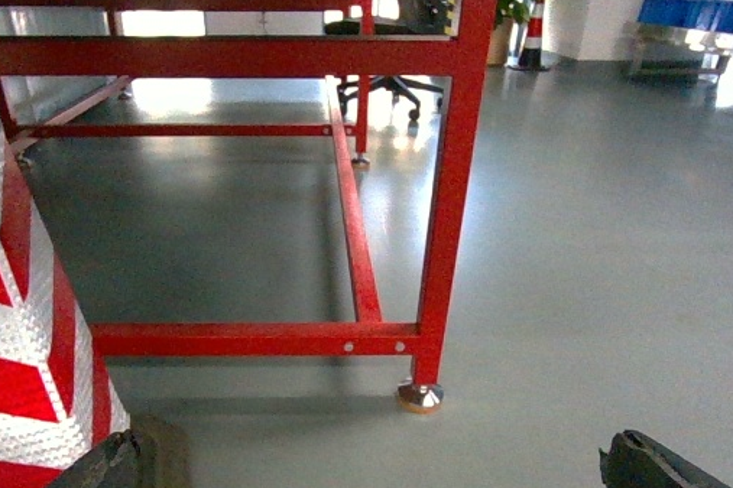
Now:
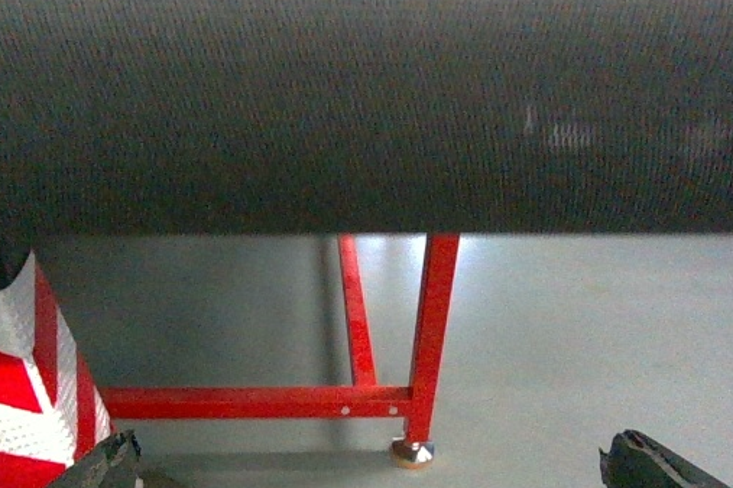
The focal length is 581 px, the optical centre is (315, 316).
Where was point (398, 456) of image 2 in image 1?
[404, 400]
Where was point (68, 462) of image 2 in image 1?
[41, 365]
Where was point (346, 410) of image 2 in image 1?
[349, 347]
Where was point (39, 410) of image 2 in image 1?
[9, 303]
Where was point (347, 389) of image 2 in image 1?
[351, 324]
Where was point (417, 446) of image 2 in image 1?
[424, 390]
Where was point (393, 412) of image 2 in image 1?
[400, 349]
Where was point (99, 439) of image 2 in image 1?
[79, 353]
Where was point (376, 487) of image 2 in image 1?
[381, 430]
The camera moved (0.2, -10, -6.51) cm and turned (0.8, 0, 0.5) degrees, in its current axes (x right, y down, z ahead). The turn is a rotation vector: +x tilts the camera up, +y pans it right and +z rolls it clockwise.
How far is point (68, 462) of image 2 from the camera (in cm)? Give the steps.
Same point in image 1: (41, 365)
Lens distortion: small
Corrected for the turn = (41, 365) rotated by (-0.8, 0, -0.5) degrees = (41, 376)
Disparity in y = 376 − 462 = -86 px
Pixels from centre = 376 − 316 = 60 px
Depth = (focal length × move down − pixels from centre × move ahead) ÷ disparity = (581 × (-10) − 60 × (-6.51)) ÷ (-86) = (-5810 − (-390.6)) ÷ (-86) = -5419.4 ÷ (-86) = 63.0 cm
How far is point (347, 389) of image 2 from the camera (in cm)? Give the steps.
Same point in image 1: (351, 324)
Lens distortion: small
Corrected for the turn = (351, 324) rotated by (-0.8, 0, -0.5) degrees = (351, 332)
Disparity in y = 332 − 389 = -57 px
Pixels from centre = 332 − 316 = 16 px
Depth = (focal length × move down − pixels from centre × move ahead) ÷ disparity = (581 × (-10) − 16 × (-6.51)) ÷ (-57) = (-5810 − (-104.16)) ÷ (-57) = -5705.84 ÷ (-57) = 100.1 cm
